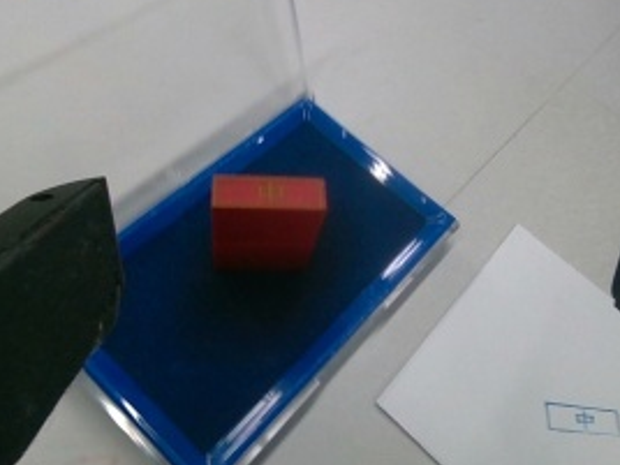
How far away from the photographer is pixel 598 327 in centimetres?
20.2

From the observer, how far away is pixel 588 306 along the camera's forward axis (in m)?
0.20

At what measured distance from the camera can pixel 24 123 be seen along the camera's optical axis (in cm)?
15.4

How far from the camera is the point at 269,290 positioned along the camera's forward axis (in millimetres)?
174

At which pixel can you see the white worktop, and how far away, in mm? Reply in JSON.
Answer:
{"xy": [561, 93], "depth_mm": 266}

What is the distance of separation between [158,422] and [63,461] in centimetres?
3.4

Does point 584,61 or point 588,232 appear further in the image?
point 584,61

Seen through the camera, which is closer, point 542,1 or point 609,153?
point 609,153

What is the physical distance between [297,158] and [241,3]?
0.06 metres

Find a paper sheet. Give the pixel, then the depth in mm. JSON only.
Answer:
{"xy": [537, 359], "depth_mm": 191}

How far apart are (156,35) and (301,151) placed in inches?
2.64

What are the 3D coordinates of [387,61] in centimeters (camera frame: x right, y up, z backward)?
(4.0, 8.8, -25.7)

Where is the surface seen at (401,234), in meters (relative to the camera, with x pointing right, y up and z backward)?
(0.035, -0.001, -0.192)

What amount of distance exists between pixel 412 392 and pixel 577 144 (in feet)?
0.53

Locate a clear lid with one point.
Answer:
(75, 82)

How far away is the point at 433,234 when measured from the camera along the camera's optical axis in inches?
7.64

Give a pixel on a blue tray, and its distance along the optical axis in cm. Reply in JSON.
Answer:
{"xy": [190, 456], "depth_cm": 14.6}

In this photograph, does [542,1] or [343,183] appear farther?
[542,1]

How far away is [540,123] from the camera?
25.3 centimetres

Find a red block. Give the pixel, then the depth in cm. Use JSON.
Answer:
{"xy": [267, 220], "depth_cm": 14.7}

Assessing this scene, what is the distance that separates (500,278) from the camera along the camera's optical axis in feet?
0.68

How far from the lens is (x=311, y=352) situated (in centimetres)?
16.5
